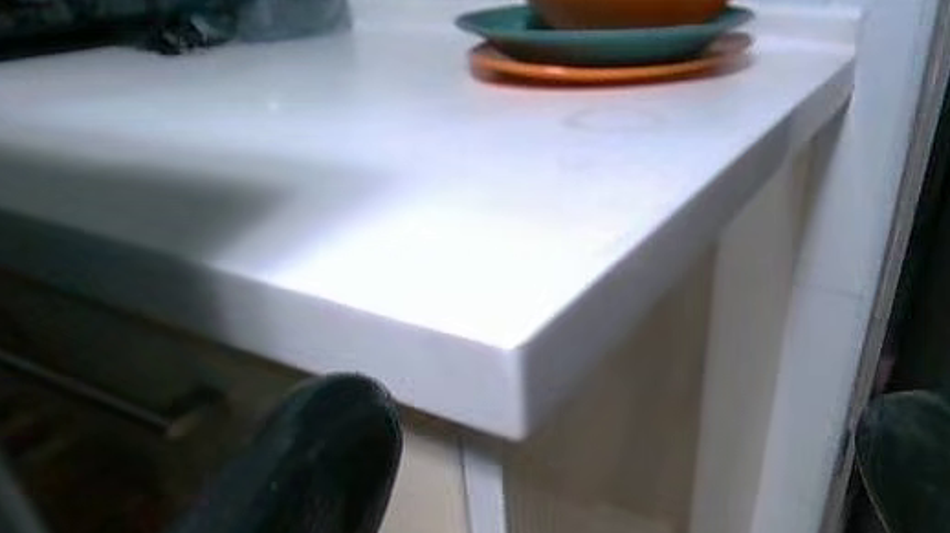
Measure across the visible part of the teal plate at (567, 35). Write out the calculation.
Real span: about 17.0 cm
Opposite edges: (479, 35), (717, 37)
Apparent span = sqrt((717 - 479)^2 + (37 - 35)^2) = 238 px
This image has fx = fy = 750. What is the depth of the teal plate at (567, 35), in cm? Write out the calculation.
Distance = focal length * real span / apparent span = 750 * 17.0 / 238 = 53.6 cm
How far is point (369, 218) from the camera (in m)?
0.316
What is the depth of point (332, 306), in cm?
25.4
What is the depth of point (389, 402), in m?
0.098
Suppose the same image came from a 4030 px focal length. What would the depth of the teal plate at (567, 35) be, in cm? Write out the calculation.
Distance = focal length * real span / apparent span = 4030 * 17.0 / 238 = 287.9 cm
